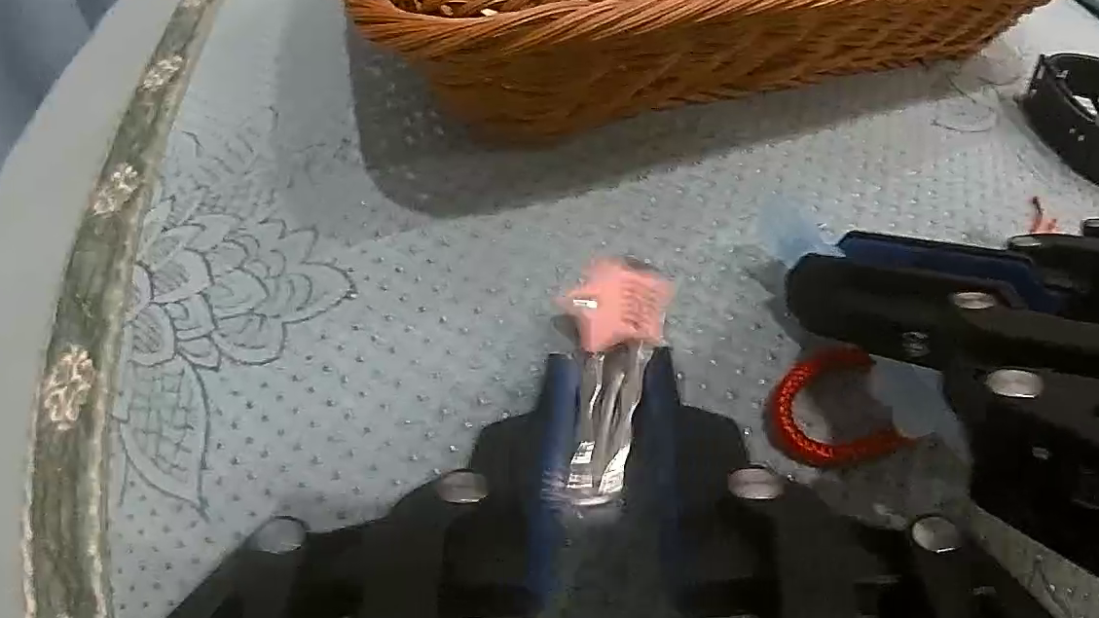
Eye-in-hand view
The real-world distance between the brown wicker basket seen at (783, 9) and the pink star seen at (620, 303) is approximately 7.9 cm.
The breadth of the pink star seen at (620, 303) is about 2.3 cm.
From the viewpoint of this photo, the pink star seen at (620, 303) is 13.4 cm away.
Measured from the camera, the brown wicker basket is 13.3 cm away.
